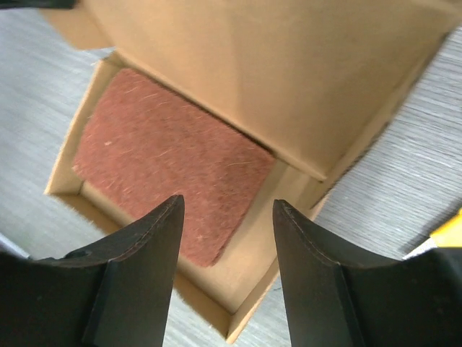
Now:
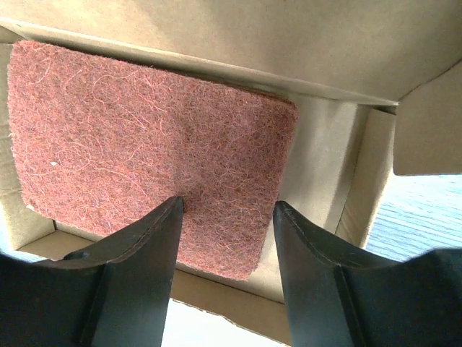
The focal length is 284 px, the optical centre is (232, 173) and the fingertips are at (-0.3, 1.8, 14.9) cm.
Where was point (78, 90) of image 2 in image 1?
[147, 104]
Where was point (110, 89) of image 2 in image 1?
[167, 110]
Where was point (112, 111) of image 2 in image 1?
[162, 123]
